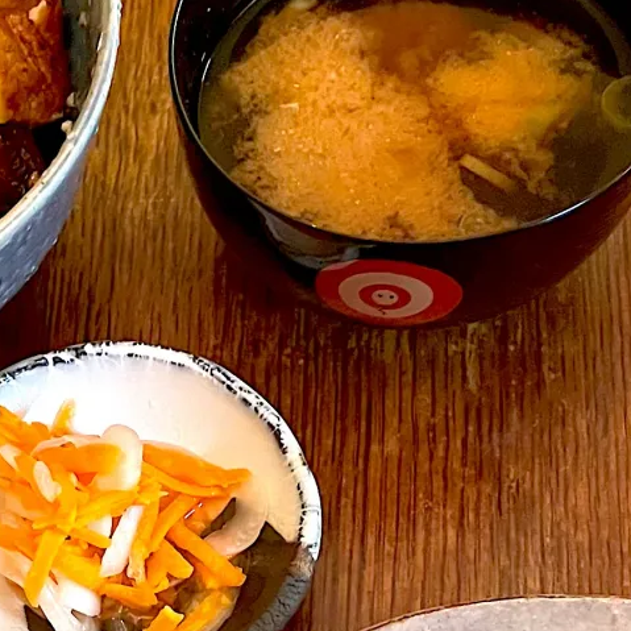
Input: Looking at this photo, what's the depth of the soup broth?
Options: 452 mm | 867 mm
Output: 452 mm
Input: Estimate the camera's range to the orange carrot seen at 190,466.
Options: 58 mm | 223 mm | 438 mm | 114 mm
Output: 438 mm
Input: Can you estimate how wide the orange carrot seen at 190,466 actually is?
Output: 6 mm
Input: Now find how far the orange carrot seen at 190,466 is from the soup broth seen at 420,95.
Options: 185 mm | 598 mm | 103 mm | 333 mm
Output: 103 mm
